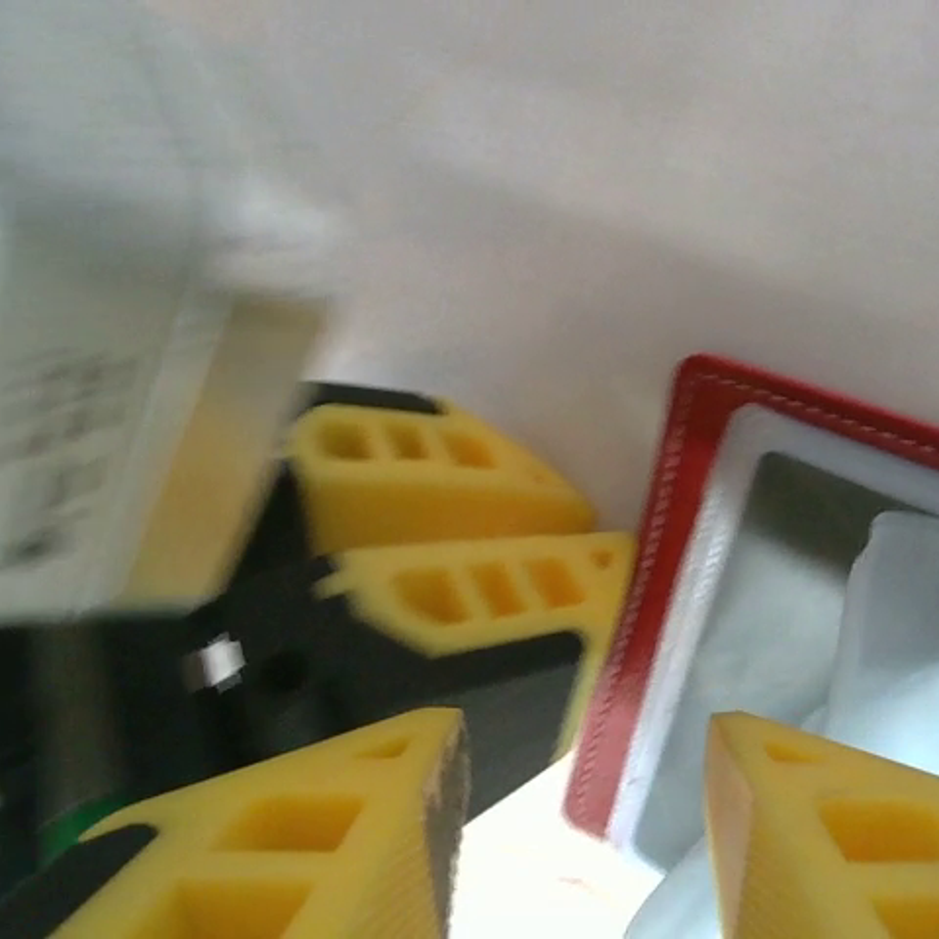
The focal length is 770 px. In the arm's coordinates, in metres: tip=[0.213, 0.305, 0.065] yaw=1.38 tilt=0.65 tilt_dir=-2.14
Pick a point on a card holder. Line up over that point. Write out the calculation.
Card holder: at (683, 511)
Spot straight below the gripper: (762, 598)
Error right in the picture ≈ -0.016 m
Error up in the picture ≈ 0.013 m
Picture right, in the arm's axes = (cos(yaw), sin(yaw)) = (cos(1.38), sin(1.38)) = (0.190, 0.982)
Picture up, in the arm's axes = (-sin(yaw), cos(yaw)) = (-0.982, 0.190)
Move = error right · picture right + error up · picture up = -0.016 · (0.190, 0.982) + 0.013 · (-0.982, 0.190) = (-0.016, -0.013) m
Target = tip + move = (0.213, 0.305) + (-0.016, -0.013) = (0.197, 0.292) m
Length of the move = √((-0.016)² + (-0.013)²) = 0.021 m
Lined up before the move (within 0.02 m)? 0.021 ≥ 0.02, so no
